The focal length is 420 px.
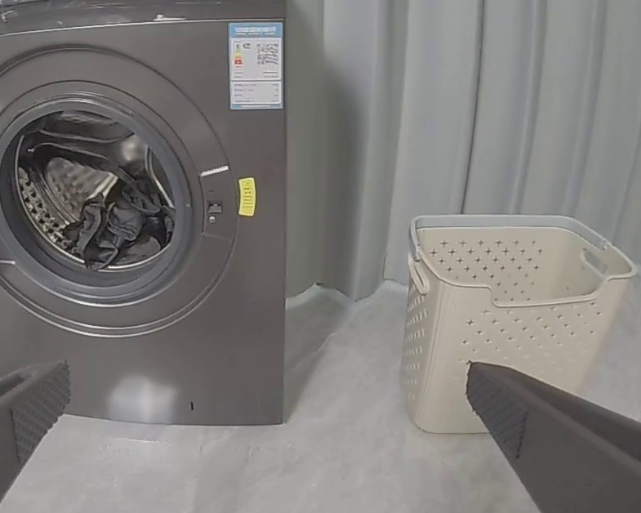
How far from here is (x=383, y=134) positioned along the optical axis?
39.54 inches

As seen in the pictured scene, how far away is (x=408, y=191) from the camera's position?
1100mm

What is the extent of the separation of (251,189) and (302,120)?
1.509 ft

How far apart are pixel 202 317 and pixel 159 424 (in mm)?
288

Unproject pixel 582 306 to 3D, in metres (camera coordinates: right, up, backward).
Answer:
(0.438, -0.100, -0.677)

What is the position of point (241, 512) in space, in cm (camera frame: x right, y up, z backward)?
(-11.4, -42.1, -65.2)

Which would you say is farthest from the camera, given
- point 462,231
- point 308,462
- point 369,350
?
point 369,350

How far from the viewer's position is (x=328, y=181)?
3.553ft

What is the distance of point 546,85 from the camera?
0.975 m

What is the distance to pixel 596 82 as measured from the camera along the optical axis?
3.249 feet

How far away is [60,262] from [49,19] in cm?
39.9

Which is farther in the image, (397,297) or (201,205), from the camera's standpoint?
(397,297)

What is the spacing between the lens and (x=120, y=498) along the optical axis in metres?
0.636

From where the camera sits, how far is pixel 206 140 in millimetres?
525

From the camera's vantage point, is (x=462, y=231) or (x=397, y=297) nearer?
(x=462, y=231)

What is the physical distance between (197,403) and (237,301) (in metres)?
0.242

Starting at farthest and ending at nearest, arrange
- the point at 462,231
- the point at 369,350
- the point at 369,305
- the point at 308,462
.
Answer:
the point at 369,305 > the point at 369,350 > the point at 462,231 > the point at 308,462

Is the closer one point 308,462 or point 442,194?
point 308,462

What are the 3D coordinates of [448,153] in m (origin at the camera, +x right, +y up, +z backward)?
(0.325, 0.245, -1.030)

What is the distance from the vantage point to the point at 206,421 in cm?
77.4

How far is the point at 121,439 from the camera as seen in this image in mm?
738

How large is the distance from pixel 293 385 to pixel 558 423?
87.5cm

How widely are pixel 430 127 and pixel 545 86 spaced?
327 millimetres
